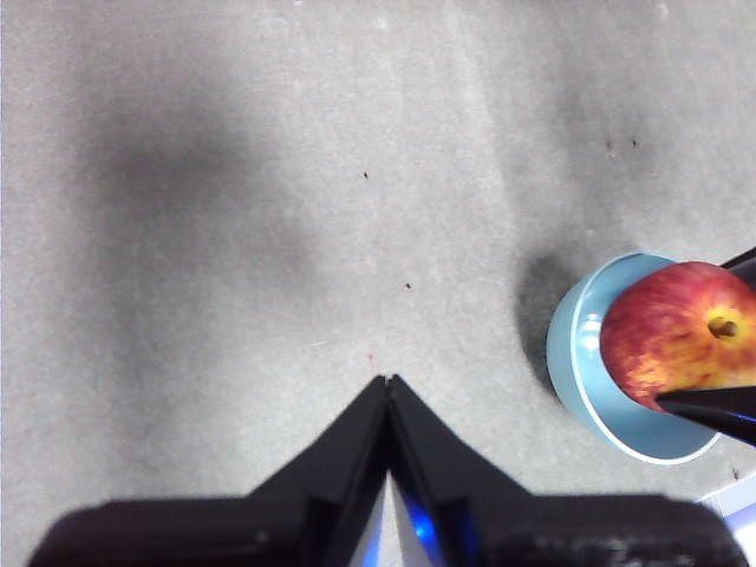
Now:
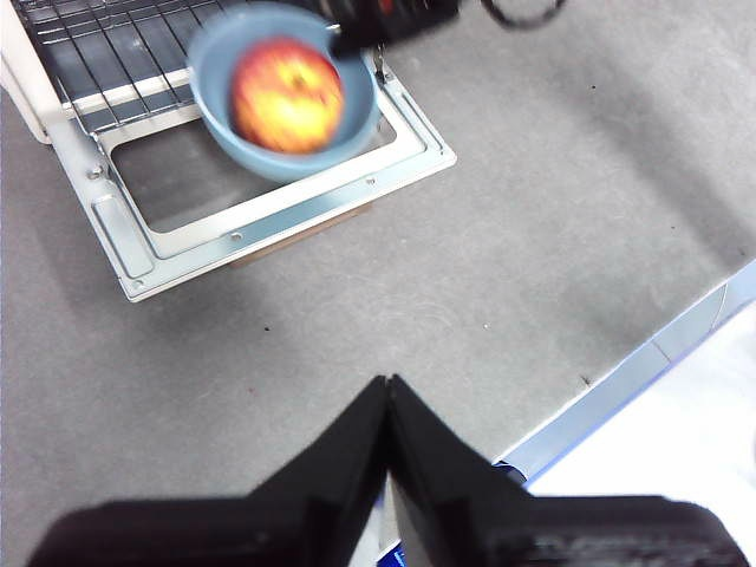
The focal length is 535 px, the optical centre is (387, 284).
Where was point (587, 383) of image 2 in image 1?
[735, 477]
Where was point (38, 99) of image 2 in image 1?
out of view
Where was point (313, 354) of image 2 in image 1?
[452, 338]
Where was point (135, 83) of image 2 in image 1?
out of view
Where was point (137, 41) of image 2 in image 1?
out of view
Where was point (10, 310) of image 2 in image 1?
[103, 144]
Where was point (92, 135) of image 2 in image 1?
out of view
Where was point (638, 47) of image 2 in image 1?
out of view
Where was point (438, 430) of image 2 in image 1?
on the gripper
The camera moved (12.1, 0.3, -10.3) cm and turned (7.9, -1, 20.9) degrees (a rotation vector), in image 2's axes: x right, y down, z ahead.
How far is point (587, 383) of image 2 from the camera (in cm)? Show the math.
Same point in image 1: (735, 477)
Lens distortion: small
Without the rotation = (735, 477) rotated by (-7.9, 1, -20.9) degrees = (827, 416)
Disparity in x = 827 - 587 = 240 px
Pixels from centre = 827 - 387 = 440 px
Depth = (focal length * move right - pixels from centre * move ahead) / disparity = (535 * 12.1 - 440 * (-10.3)) / 240 = (6473.5 - (-4532)) / 240 = 11005.5 / 240 = 45.9 cm
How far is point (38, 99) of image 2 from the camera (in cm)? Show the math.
Same point in image 1: out of view, so can't triangulate
Estimated depth ~ 38.8 cm
